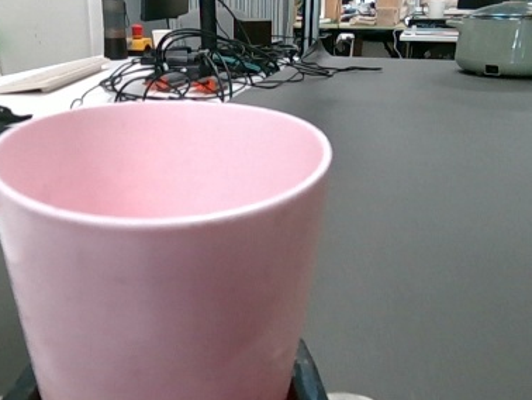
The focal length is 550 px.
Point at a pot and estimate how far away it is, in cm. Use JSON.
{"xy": [517, 38], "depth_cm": 121.7}
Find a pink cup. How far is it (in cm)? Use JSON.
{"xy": [159, 224], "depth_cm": 7.7}
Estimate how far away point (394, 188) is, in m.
0.577
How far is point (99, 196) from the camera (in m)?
0.141
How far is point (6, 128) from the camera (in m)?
0.629
